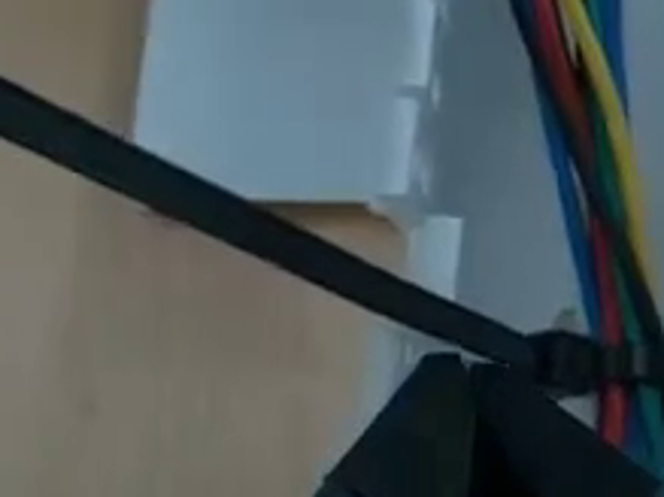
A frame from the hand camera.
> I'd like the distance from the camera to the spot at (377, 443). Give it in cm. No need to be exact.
About 8 centimeters.
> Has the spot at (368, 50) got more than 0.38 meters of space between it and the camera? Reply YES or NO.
NO.
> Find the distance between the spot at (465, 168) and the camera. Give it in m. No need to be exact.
About 0.17 meters.
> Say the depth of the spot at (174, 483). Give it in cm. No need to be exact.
About 16 centimeters.
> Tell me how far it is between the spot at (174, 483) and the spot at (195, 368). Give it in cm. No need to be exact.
About 2 centimeters.
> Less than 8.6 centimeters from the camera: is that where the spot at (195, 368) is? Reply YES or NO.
NO.
